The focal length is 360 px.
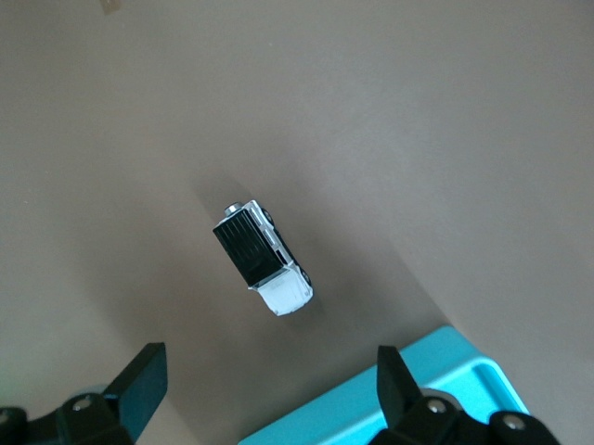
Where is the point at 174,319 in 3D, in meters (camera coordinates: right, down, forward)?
(-0.149, 0.115, 0.430)

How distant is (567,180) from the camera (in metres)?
0.36

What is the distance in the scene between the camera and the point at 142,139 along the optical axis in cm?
41.2

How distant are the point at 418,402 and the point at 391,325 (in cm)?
30.2

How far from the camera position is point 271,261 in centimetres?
36.2

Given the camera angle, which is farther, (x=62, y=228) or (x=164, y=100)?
(x=62, y=228)

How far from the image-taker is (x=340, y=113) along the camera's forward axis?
38.1 centimetres

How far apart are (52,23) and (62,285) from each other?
0.31m

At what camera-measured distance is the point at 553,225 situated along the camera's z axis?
0.36 metres

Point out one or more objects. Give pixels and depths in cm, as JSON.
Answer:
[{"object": "jeep", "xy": [262, 259], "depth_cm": 36.3}]

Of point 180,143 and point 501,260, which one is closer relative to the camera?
point 501,260

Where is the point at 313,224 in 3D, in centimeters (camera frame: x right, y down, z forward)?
(1.5, 0.1, 39.7)

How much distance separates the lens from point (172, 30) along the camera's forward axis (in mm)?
394

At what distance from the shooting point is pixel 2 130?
0.43m

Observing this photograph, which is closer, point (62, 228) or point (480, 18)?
point (480, 18)

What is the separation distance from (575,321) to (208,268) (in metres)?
0.40

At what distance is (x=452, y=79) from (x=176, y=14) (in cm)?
30.4

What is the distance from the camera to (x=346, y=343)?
0.41 meters
